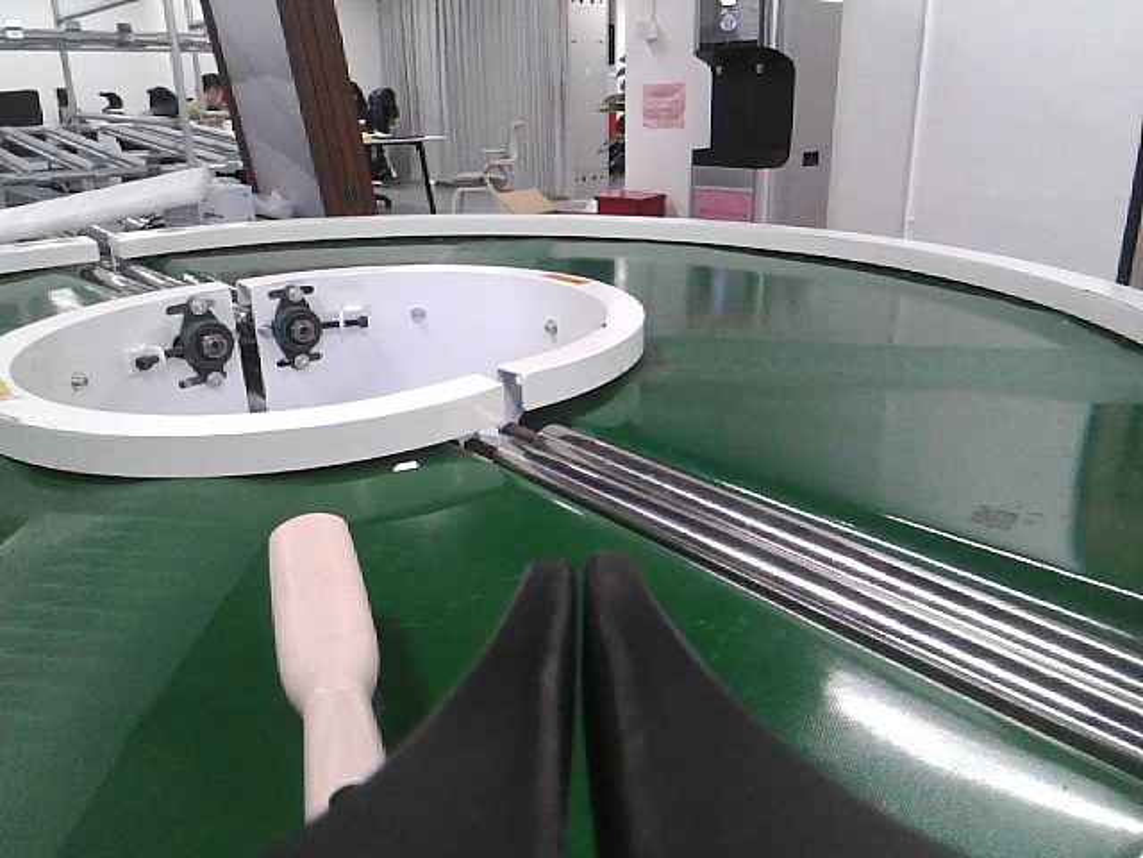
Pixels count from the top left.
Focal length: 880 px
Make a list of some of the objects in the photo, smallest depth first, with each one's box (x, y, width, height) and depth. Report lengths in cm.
1. silver metal rod: [493, 442, 650, 328]; 39.2 cm
2. silver metal rod: [534, 425, 609, 281]; 47.4 cm
3. white curved rail: [113, 214, 1030, 127]; 93.1 cm
4. white curved rail: [0, 266, 643, 211]; 116.2 cm

